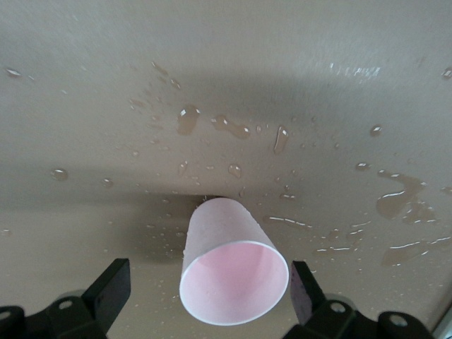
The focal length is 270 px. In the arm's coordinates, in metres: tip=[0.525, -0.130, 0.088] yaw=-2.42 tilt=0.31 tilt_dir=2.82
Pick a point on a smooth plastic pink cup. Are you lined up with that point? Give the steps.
Smooth plastic pink cup: pixel (222, 289)
Spot straight below the gripper: (202, 220)
Error right in the picture ≈ 0.011 m
Error up in the picture ≈ -0.051 m
Picture right, in the arm's axes = (cos(yaw), sin(yaw)) = (cos(-2.42), sin(-2.42)) = (-0.751, -0.661)
Picture up, in the arm's axes = (-sin(yaw), cos(yaw)) = (0.661, -0.751)
Move = error right · picture right + error up · picture up = 0.011 · (-0.751, -0.661) + (-0.051) · (0.661, -0.751) = (-0.042, 0.031) m
Goal = tip + move = (0.525, -0.130) + (-0.042, 0.031) = (0.483, -0.099) m
Length of the move = √((-0.042)² + 0.031²) = 0.052 m
Lined up (within 0.02 m)? 0.052 ≥ 0.02, so no
